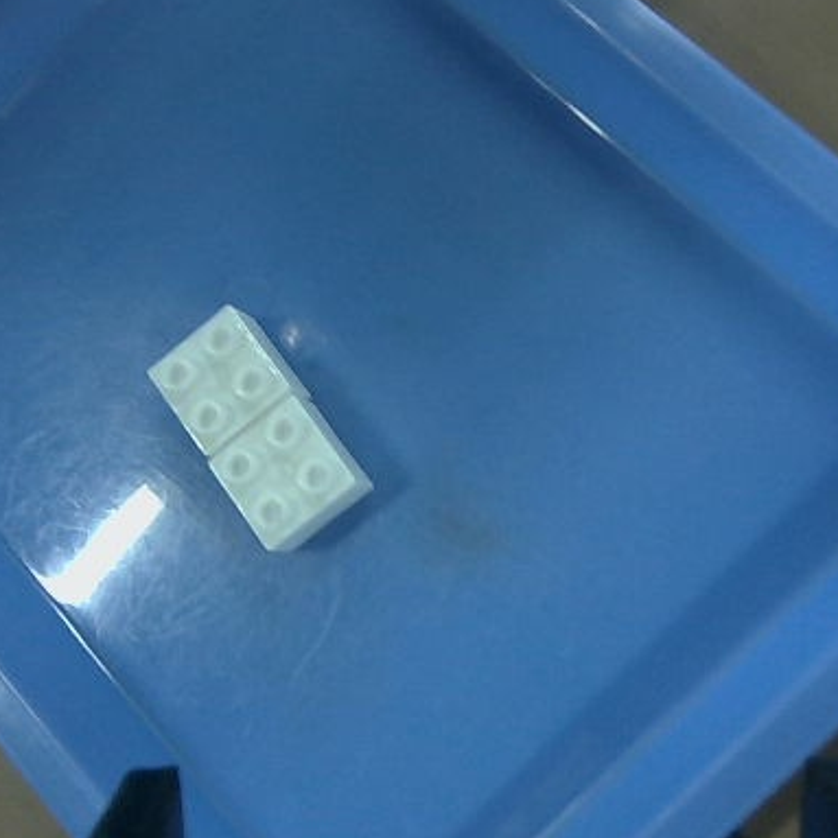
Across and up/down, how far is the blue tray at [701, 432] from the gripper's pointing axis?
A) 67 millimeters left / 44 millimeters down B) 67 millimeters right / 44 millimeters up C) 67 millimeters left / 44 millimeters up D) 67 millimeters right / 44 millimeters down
B
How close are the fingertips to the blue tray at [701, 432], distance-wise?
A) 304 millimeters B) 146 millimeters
B
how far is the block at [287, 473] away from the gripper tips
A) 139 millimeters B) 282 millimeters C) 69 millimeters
A
